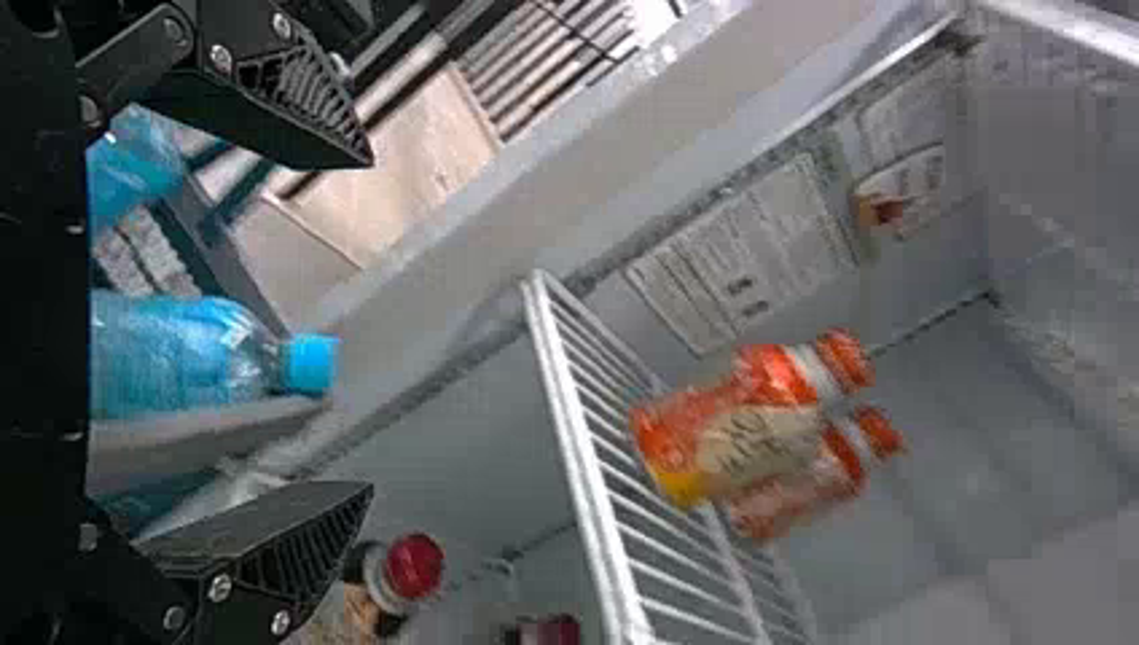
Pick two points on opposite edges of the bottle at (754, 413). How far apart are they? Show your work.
Physical size ≈ 12.7 cm
Edge pixels: (644, 453), (871, 372)
Apparent size = √((871 − 644)² + (453 − 372)²) = 241 px
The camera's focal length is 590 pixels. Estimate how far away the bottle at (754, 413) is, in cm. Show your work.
Distance from the camera = focal length × physical size / apparent size = 590 × 12.7 / 241 = 31.1 cm
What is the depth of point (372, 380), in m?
0.424
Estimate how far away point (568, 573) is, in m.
0.626
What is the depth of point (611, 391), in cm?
37.6
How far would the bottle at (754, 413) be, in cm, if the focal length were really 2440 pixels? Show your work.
Distance from the camera = focal length × physical size / apparent size = 2440 × 12.7 / 241 = 128.6 cm
